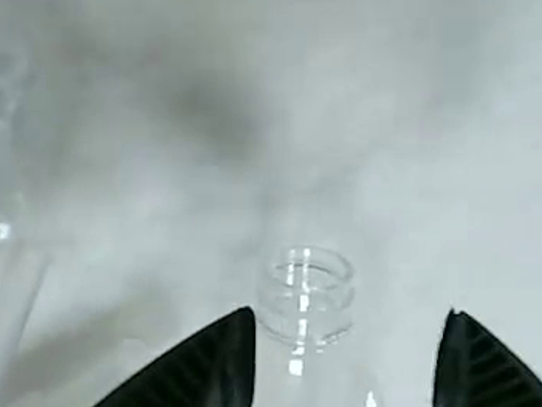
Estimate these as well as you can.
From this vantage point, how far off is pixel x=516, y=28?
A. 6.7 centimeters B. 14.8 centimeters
B. 14.8 centimeters
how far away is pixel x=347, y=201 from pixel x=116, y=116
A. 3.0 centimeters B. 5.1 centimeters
B. 5.1 centimeters
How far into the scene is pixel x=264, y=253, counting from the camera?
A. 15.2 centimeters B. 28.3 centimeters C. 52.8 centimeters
A. 15.2 centimeters
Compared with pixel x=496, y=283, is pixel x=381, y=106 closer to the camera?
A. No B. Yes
B. Yes
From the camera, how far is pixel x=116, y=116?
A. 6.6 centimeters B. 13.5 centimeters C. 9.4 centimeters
B. 13.5 centimeters
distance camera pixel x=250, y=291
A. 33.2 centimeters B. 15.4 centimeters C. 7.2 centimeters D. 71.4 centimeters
B. 15.4 centimeters
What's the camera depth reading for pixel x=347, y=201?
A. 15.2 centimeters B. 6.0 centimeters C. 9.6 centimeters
A. 15.2 centimeters
